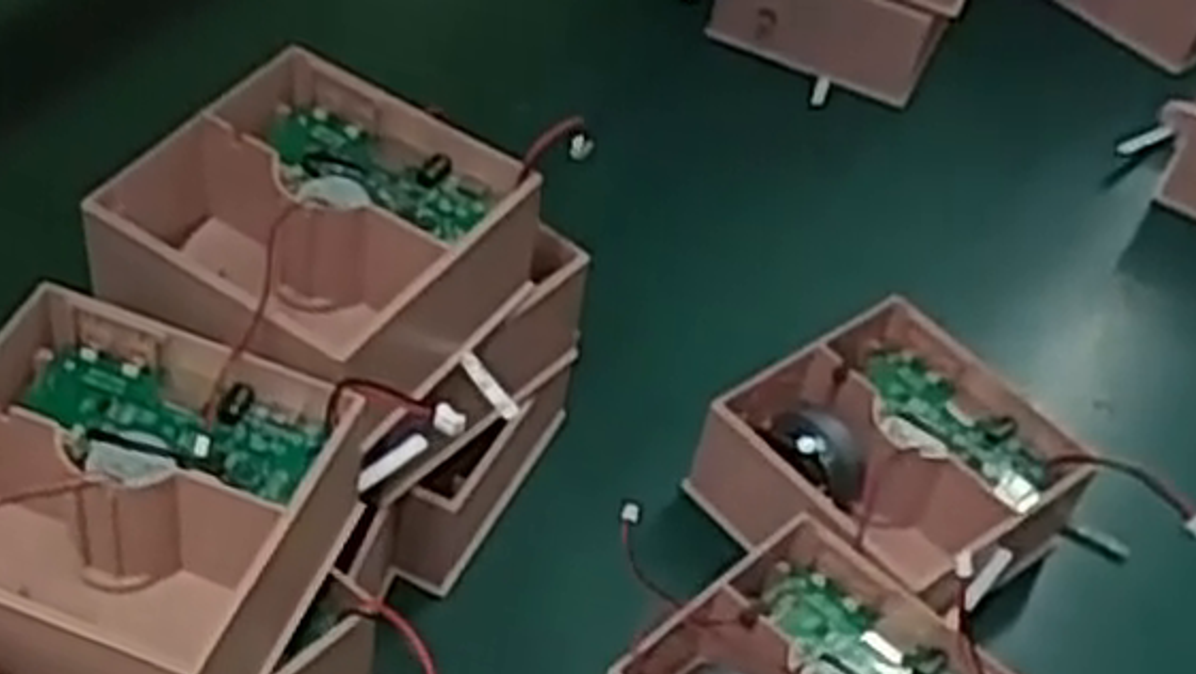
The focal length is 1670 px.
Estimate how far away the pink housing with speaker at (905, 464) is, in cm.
61.0
